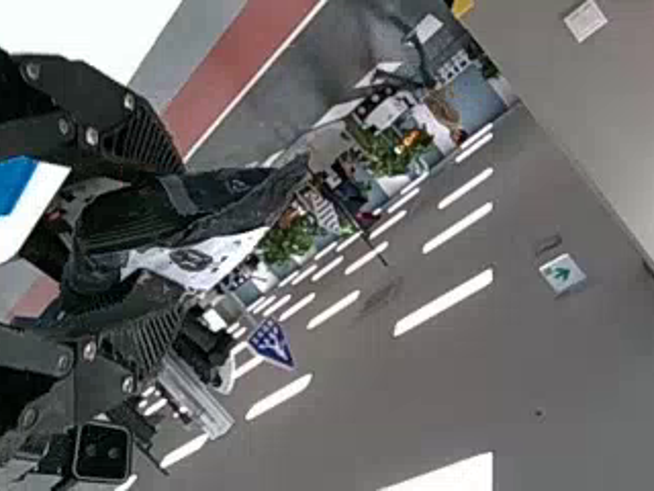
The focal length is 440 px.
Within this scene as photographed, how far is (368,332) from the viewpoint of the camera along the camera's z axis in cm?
557.3

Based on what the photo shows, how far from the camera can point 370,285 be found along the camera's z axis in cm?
733.9

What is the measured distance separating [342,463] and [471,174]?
7.395 metres

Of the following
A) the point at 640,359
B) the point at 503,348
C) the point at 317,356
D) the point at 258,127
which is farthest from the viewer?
the point at 317,356

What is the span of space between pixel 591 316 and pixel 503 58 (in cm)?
175.9

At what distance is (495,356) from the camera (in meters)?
3.157

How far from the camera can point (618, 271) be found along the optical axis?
9.787ft

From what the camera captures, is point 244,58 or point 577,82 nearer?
point 577,82

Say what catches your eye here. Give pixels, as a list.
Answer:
- packet (191, 219)

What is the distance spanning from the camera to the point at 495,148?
999.3cm

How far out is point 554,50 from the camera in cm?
189.1

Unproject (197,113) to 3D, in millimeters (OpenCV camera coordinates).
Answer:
(-957, -973, 3252)

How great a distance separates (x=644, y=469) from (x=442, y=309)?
9.220ft

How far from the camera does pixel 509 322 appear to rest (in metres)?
3.412

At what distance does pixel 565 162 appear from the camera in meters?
5.799

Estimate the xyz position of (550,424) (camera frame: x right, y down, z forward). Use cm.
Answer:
(116.0, 93.0, 227.8)

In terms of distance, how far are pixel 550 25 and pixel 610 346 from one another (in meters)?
1.725

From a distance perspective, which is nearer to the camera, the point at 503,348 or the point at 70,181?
the point at 70,181
